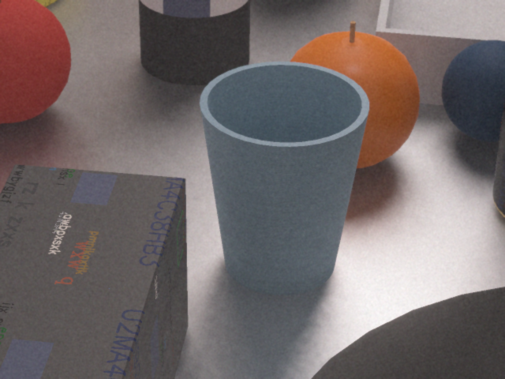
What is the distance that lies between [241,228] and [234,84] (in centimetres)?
6.3

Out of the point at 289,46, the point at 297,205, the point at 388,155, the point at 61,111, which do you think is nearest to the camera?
the point at 297,205

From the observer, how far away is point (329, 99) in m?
0.60

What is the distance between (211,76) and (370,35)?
0.11m

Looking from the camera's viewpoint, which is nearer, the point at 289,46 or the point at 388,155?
the point at 388,155

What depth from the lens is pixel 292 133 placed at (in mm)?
612

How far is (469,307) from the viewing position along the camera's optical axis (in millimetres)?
568

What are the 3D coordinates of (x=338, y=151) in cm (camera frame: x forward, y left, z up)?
(55.5, -3.4, 1.5)

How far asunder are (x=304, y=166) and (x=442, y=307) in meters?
0.08

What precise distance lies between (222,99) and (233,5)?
152mm

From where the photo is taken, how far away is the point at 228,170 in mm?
564

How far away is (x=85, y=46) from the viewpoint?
0.78 metres

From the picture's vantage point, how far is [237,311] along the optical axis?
1.928ft

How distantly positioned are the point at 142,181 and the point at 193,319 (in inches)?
3.03

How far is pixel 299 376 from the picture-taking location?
0.55 meters

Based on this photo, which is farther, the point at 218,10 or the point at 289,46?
the point at 289,46

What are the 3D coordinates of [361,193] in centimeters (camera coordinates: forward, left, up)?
(66.3, -5.2, -0.2)

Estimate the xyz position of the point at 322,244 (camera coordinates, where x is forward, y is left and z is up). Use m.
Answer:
(0.586, -0.029, -0.023)

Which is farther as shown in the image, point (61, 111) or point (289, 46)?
point (289, 46)

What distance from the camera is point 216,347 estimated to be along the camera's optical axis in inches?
22.38

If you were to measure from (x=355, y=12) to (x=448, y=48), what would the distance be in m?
0.12

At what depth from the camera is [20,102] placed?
68.4 cm

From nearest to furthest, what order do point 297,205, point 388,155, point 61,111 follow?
point 297,205 < point 388,155 < point 61,111
